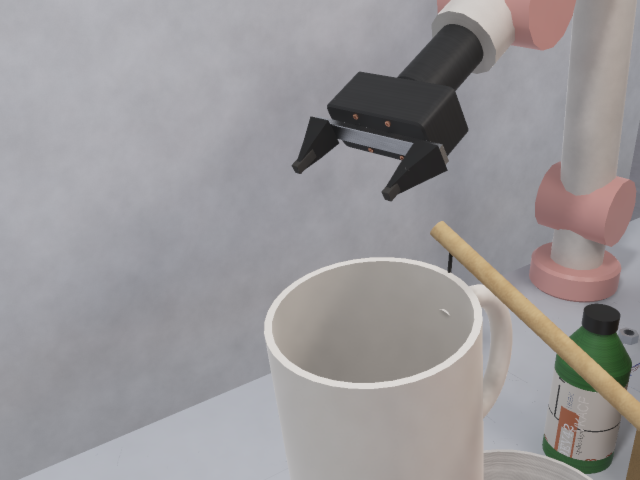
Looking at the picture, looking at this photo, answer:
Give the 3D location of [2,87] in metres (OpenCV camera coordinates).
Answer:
(-0.296, -0.142, 0.762)

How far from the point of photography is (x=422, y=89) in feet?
2.051

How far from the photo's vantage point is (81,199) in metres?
0.852

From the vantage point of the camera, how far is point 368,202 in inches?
43.97

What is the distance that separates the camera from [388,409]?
0.285 m

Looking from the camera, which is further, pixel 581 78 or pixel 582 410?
pixel 581 78

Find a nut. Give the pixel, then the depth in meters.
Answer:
[628,336], 0.917 meters

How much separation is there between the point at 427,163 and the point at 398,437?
333mm

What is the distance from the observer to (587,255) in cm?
100.0

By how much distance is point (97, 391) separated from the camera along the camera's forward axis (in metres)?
0.949

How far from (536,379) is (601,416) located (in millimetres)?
158

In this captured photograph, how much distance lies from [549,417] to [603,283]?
1.020ft

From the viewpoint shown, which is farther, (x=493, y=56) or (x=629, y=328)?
(x=629, y=328)

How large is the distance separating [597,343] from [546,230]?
2.452 ft

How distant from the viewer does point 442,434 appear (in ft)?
0.981

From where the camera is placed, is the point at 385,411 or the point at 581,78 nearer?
the point at 385,411

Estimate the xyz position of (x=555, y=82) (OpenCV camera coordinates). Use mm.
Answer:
(369, -247, 1281)

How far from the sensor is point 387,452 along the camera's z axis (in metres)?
0.295
